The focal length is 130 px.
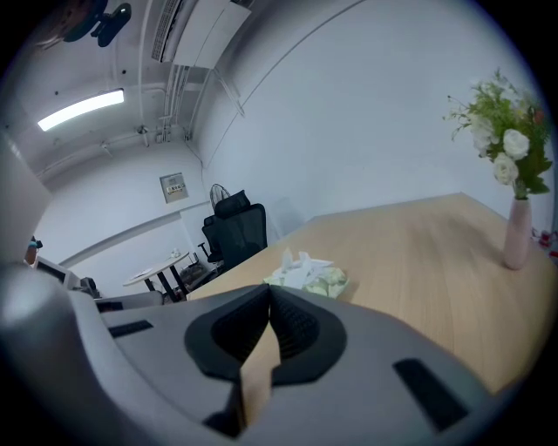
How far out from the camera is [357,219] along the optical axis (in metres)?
0.629

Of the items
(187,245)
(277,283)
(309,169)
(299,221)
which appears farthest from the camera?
(187,245)

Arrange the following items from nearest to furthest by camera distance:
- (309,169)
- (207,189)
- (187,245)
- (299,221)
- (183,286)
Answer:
(309,169)
(299,221)
(183,286)
(187,245)
(207,189)

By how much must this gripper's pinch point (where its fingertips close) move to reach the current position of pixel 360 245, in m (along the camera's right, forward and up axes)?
(0.293, 0.282, -0.020)

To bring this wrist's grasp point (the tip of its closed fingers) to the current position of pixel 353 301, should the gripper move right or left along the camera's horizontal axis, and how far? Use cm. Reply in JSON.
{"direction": "right", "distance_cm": 16.0}

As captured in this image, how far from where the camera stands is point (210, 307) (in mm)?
67

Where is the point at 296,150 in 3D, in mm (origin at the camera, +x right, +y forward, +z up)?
(175, 973, 588)

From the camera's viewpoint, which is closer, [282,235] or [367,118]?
[367,118]

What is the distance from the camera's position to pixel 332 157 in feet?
2.622

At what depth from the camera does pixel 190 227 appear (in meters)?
2.402

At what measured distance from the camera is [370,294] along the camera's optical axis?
20.5cm

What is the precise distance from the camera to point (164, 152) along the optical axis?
203.8 centimetres

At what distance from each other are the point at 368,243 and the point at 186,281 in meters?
2.722

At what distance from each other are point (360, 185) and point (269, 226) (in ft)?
3.520

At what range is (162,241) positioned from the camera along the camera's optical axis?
205.0cm

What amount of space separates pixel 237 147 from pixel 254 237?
1189 millimetres

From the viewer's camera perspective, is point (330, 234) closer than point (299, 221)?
Yes

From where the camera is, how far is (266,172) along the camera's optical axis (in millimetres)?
1299

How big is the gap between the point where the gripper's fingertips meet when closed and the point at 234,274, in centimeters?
47.1

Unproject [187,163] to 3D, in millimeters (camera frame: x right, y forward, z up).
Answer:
(-1827, 2366, 1274)

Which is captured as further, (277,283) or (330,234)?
(330,234)

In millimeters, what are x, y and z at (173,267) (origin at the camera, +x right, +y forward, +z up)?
(-1483, 1625, -662)

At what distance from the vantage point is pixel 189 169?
2.395 metres

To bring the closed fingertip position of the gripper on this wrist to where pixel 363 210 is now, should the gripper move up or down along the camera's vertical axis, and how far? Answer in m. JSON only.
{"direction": "up", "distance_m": 0.133}

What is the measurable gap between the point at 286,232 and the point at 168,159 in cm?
275.8

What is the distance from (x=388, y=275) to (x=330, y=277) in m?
0.139

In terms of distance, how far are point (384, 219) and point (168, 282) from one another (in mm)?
3229
